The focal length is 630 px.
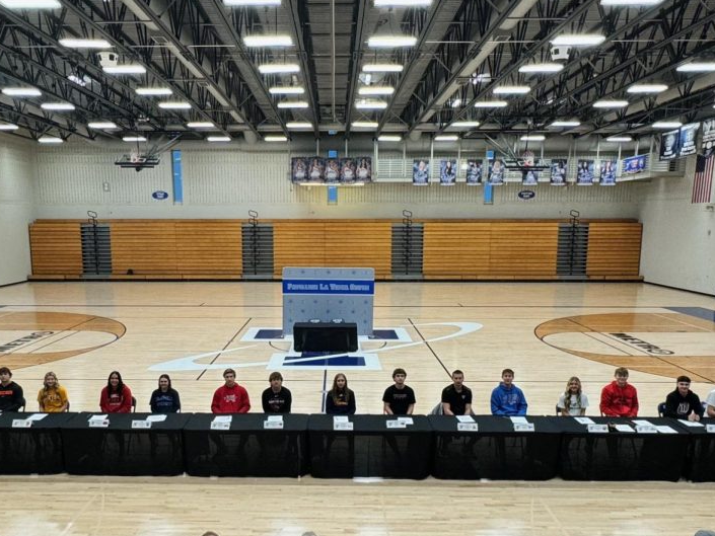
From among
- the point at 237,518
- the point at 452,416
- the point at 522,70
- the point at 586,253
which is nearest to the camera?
the point at 237,518

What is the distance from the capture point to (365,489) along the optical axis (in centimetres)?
742

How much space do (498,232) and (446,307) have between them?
388 inches

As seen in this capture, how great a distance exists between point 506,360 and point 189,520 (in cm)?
960

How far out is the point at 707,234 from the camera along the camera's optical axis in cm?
2683

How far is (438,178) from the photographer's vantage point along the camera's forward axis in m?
29.3

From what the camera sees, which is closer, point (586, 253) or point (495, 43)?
point (495, 43)

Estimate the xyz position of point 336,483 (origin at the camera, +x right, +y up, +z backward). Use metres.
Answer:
(-0.27, -2.68, -7.56)

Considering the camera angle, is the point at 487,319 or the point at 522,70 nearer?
the point at 522,70

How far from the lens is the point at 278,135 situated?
1182 inches

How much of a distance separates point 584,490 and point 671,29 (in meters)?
11.9

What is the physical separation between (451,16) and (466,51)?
0.89 m

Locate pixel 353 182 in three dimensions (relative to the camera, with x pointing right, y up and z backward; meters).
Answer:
(-0.23, 3.65, -28.29)

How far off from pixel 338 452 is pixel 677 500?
401 centimetres

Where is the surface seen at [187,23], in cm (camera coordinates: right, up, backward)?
(-408, 574, -1548)

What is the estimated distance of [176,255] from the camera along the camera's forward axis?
3116 cm

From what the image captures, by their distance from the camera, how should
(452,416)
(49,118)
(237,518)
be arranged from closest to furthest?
(237,518)
(452,416)
(49,118)

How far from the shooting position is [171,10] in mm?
13278

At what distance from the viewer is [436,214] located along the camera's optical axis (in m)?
32.2

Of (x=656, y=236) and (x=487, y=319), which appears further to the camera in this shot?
(x=656, y=236)

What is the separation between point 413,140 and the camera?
30889mm

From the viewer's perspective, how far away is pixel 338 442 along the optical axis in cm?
771

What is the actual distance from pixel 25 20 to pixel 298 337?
8764 mm
